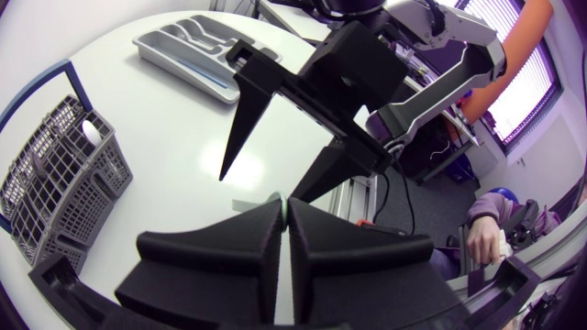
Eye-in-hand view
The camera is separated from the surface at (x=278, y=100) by 20 in.
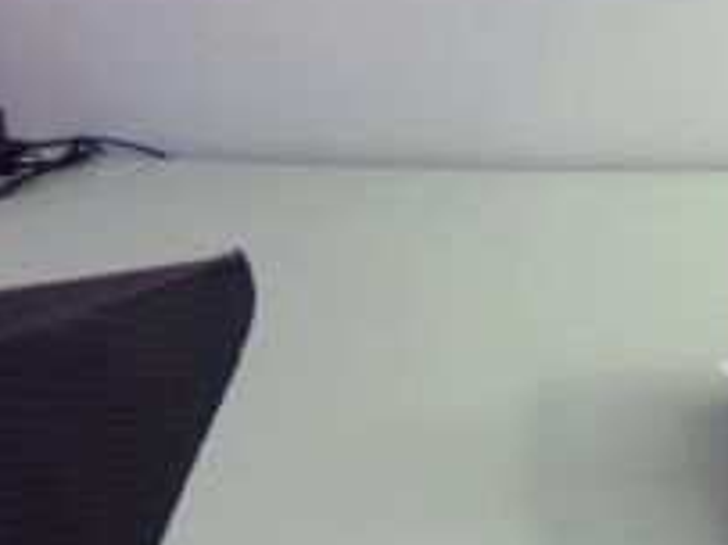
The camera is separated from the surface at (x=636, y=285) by 21 in.
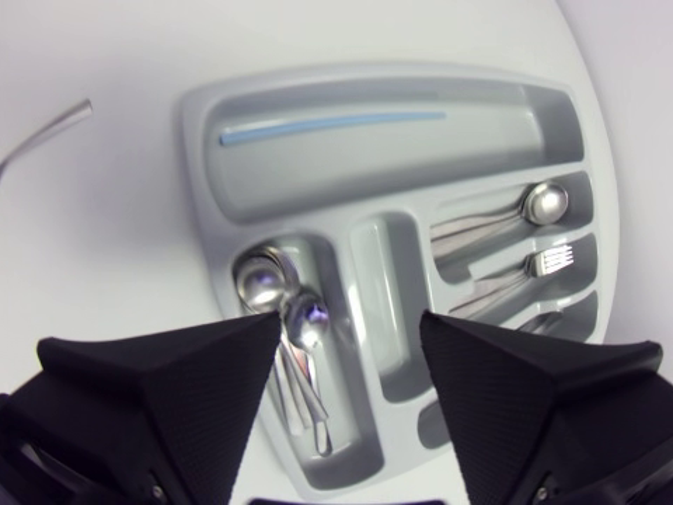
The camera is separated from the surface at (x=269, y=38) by 7 in.
